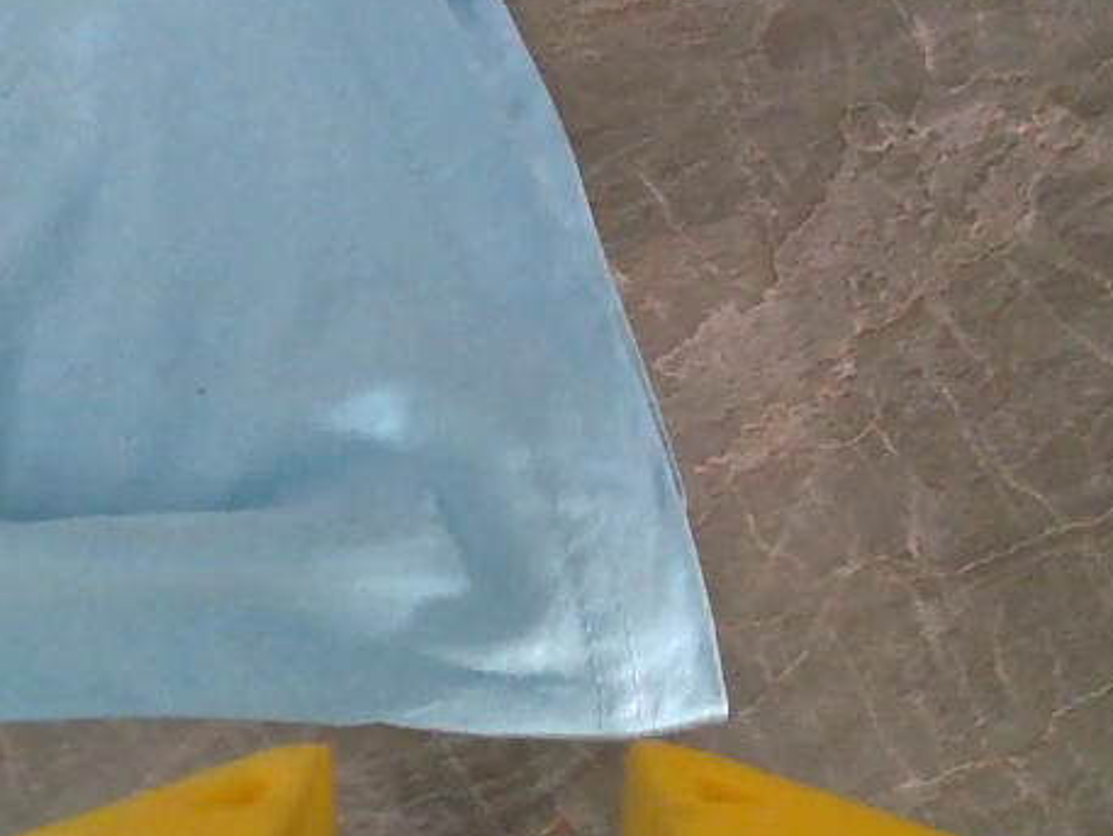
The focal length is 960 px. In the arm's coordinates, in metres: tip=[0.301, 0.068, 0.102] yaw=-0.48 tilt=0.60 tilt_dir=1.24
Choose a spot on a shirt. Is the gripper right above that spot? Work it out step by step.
Shirt: pixel (127, 340)
Going straight down, the gripper lands at: (528, 680)
Error right in the image: about -0.080 m
Error up in the image: about 0.067 m
Image right, in the arm's axes = (cos(yaw), sin(yaw)) = (cos(-0.48), sin(-0.48)) = (0.887, -0.462)
Image up, in the arm's axes = (-sin(yaw), cos(yaw)) = (0.462, 0.887)
Move = error right * image right + error up * image up = -0.080 * (0.887, -0.462) + 0.067 * (0.462, 0.887) = (-0.040, 0.096) m
New position = tip + move = (0.301, 0.068) + (-0.040, 0.096) = (0.261, 0.164) m
Length of the move = sqrt((-0.040)^2 + 0.096^2) = 0.104 m
Lined up (within 0.02 m)? 0.104 >= 0.02, so no
